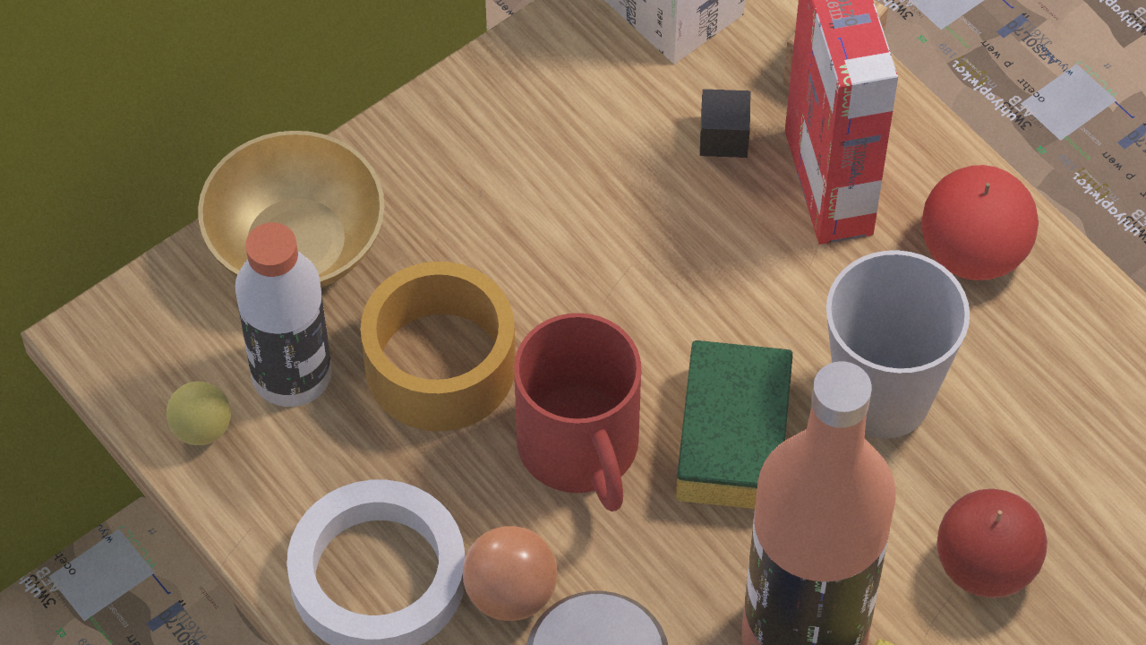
Query: Work out how far the bottle @ column 283, row 318 is from the camera's viewpoint. Use m. Tell me briefly.
Result: Around 1.8 m.
Query: How far is the mug @ column 578, row 386 to the sponge @ column 731, row 420, in m? Answer in a sentence.
Result: That's roughly 0.1 m.
Query: How far from the bottle @ column 283, row 318 is the ball @ column 198, row 413, in m? Answer in a sentence.
Result: I'd say 0.1 m.
Query: Give me the depth of the sponge @ column 731, row 420. Use m. Tell me briefly.
Result: Around 1.9 m.
